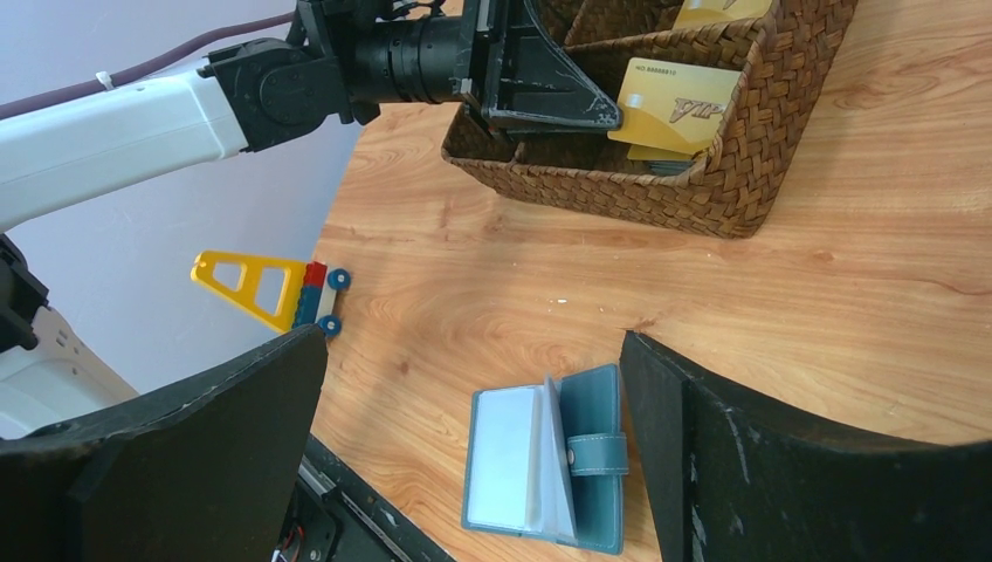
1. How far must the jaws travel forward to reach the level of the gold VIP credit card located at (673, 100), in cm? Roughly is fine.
20 centimetres.
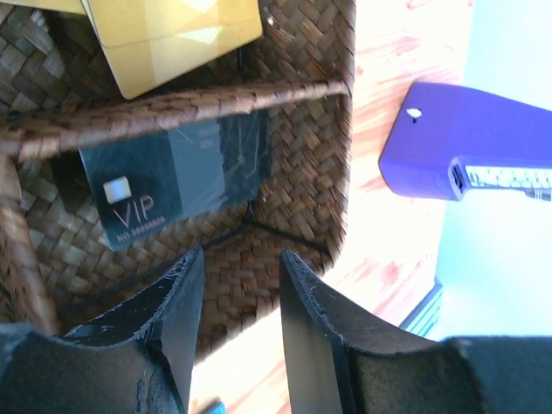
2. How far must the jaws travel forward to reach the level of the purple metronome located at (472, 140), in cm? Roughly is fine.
19 centimetres.
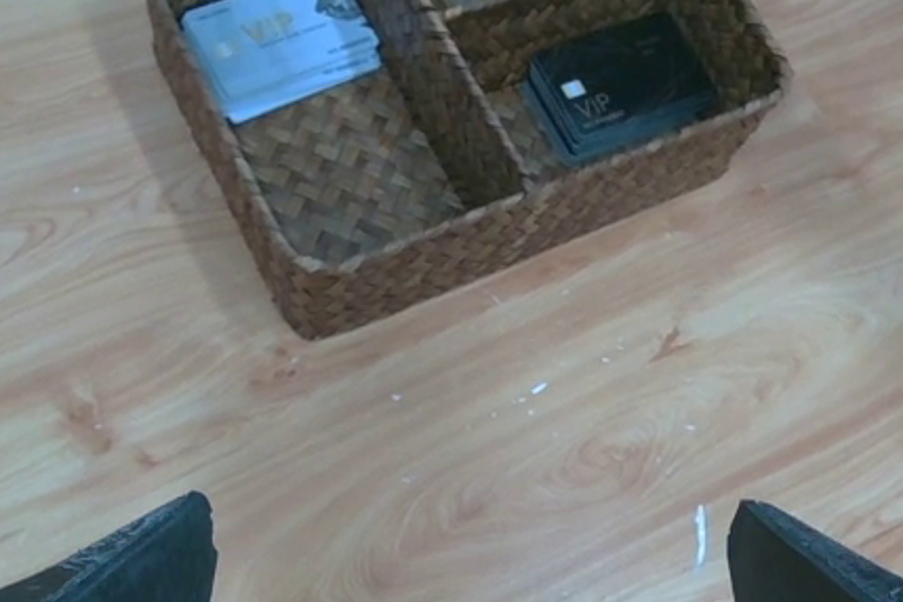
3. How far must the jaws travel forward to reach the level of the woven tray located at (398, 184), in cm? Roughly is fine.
30 centimetres.
